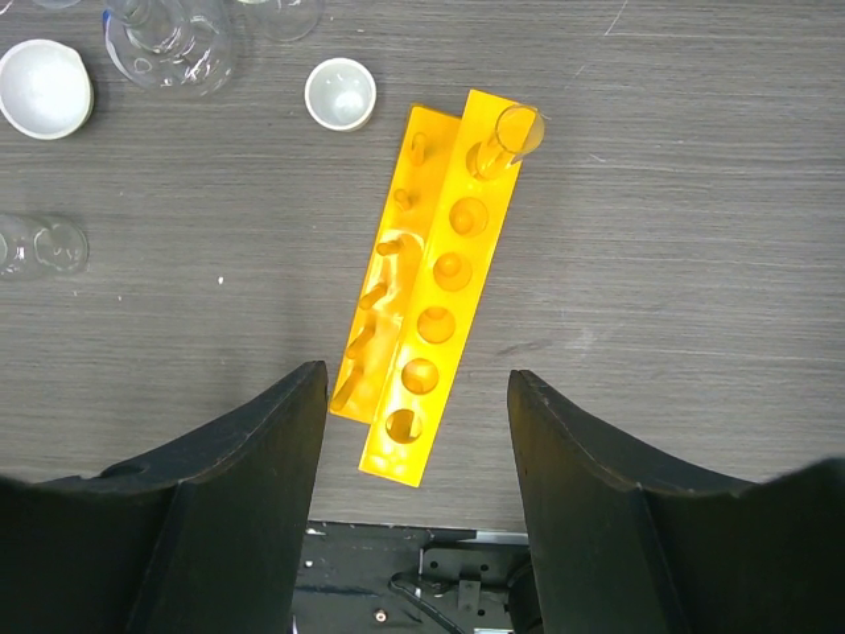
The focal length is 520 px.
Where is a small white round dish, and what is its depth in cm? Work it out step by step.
Location: (45, 85)
Opposite edges: (46, 40), (46, 139)
Span in pixels = 139 - 40 = 99 px
Actual span ≈ 6.5 cm
Depth = focal length · actual span / span in pixels = 520 · 6.5 / 99 = 34.1 cm
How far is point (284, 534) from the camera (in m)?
0.107
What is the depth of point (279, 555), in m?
0.103
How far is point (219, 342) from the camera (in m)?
0.395
